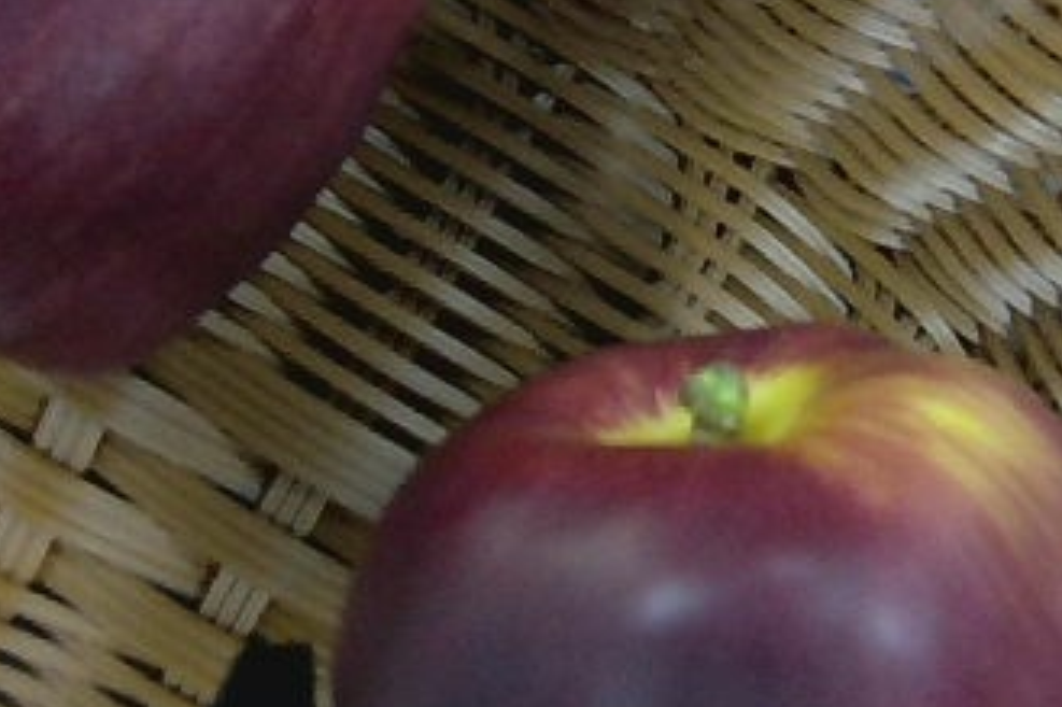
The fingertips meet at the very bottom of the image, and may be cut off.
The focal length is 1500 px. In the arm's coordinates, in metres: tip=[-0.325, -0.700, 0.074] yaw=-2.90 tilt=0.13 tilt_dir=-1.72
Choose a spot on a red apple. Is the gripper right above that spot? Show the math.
Red apple: pixel (811, 656)
Spot straight below the gripper: (717, 689)
Offset right in the image ≈ 0.003 m
Offset up in the image ≈ 0.017 m
Image right, in the arm's axes = (cos(yaw), sin(yaw)) = (cos(-2.90), sin(-2.90)) = (-0.971, -0.239)
Image up, in the arm's axes = (-sin(yaw), cos(yaw)) = (0.239, -0.971)
Move = offset right · image right + offset up · image up = 0.003 · (-0.971, -0.239) + 0.017 · (0.239, -0.971) = (0.001, -0.017) m
Target = tip + move = (-0.325, -0.700) + (0.001, -0.017) = (-0.324, -0.717) m
Length of the move = √(0.001² + (-0.017)²) = 0.017 m
Lined up (within 0.02 m)? 0.017 < 0.02, so yes
